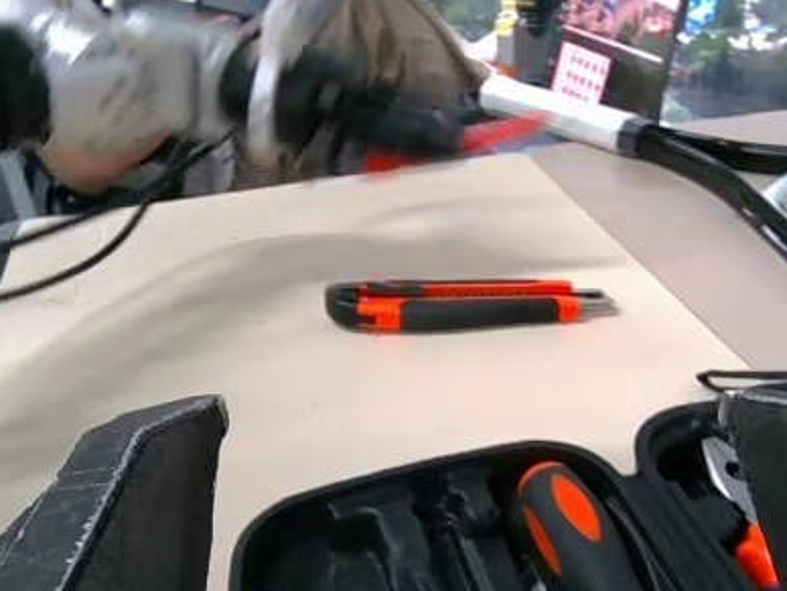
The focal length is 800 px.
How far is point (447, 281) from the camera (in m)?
0.441
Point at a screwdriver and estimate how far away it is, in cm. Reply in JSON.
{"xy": [587, 563], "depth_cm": 25.2}
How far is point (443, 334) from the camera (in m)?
0.425
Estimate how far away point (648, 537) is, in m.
0.264
